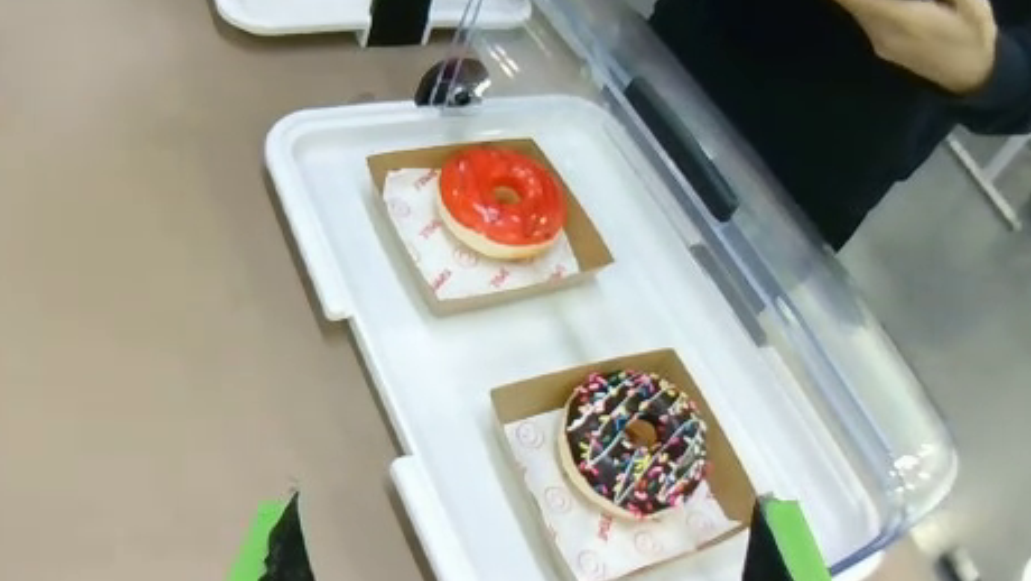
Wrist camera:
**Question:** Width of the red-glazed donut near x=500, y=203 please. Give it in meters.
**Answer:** 0.091 m

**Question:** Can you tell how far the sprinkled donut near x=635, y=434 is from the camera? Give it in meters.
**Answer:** 0.474 m

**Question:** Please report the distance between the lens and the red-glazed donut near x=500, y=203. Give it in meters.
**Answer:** 0.570 m

